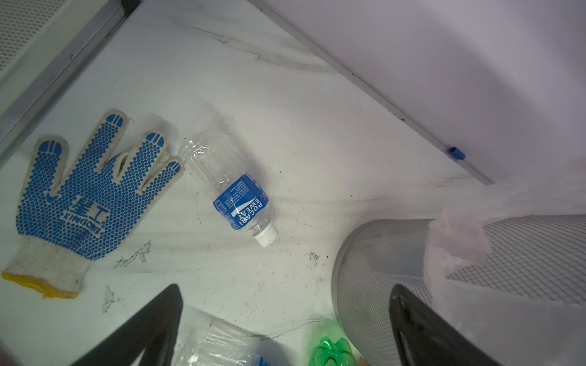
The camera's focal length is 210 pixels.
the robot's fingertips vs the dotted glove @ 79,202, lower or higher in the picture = lower
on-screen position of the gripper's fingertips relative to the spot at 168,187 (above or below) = below
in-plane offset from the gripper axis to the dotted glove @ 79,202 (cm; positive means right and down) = (-25.5, 5.1)
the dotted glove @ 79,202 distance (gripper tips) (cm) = 30.5
